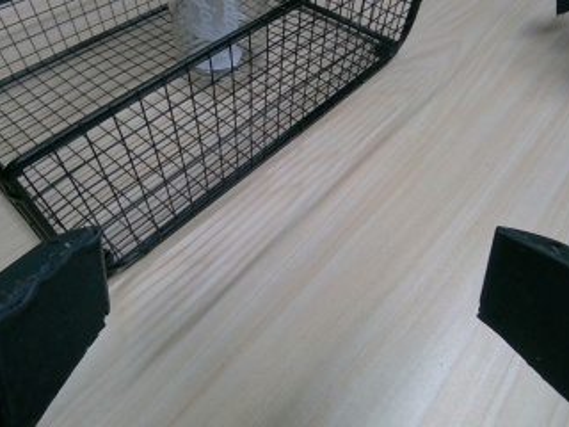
- farther from camera (point [54, 146] vs point [267, 194]): point [267, 194]
- farther from camera (point [488, 34] vs point [390, 100]): point [488, 34]
- farther from camera (point [338, 253] vs point [457, 146]): point [457, 146]
- point [278, 321] distance from viewpoint: 21.0cm
- dist point [390, 100] to point [338, 253]: 15.5cm
